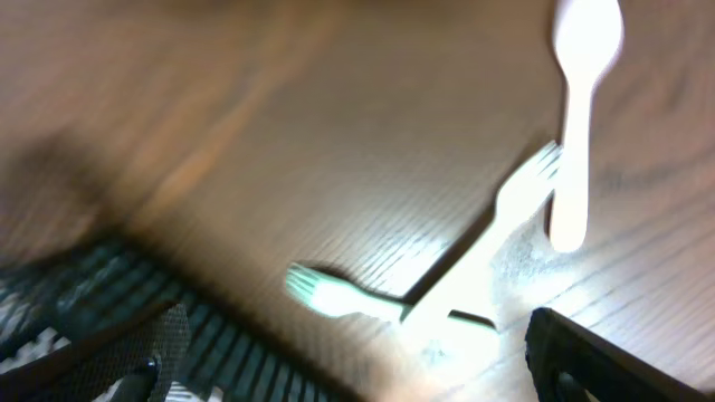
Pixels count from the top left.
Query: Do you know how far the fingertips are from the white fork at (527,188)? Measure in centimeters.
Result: Approximately 18 cm
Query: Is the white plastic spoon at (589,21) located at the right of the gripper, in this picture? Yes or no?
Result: Yes
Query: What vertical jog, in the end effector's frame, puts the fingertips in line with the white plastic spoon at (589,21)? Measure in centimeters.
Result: 8 cm up
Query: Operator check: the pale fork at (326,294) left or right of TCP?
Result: Left
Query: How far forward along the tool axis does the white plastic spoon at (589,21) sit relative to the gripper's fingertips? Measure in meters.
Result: Approximately 0.15 m
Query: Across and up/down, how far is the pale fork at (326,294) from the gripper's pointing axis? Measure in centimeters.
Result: 2 cm left / 10 cm down
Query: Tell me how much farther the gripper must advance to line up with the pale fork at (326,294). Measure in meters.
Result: Approximately 0.14 m
